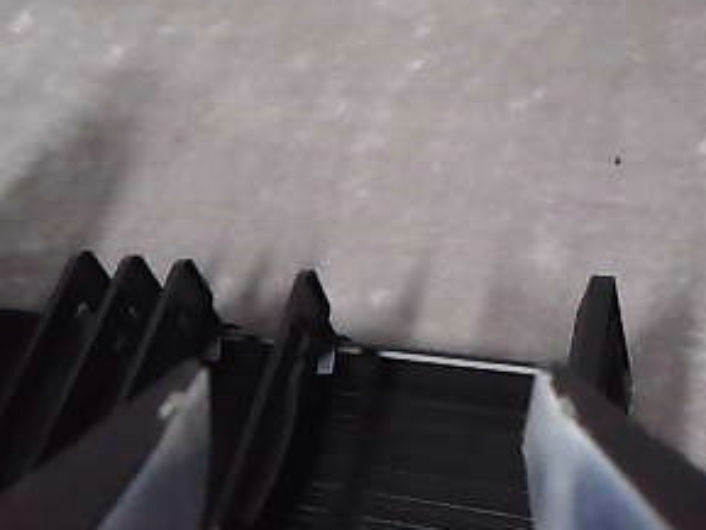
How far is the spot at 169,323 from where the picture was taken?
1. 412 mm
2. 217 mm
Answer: 1.
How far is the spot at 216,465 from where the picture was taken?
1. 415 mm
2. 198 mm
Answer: 1.
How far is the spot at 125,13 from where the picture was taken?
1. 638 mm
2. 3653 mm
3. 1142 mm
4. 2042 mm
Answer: 1.
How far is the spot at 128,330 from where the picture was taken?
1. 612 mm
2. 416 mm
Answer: 2.
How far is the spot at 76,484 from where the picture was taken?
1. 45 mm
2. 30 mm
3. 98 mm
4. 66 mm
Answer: 3.
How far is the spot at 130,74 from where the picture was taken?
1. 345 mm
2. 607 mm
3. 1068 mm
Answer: 2.
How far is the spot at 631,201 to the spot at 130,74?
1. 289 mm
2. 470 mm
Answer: 1.
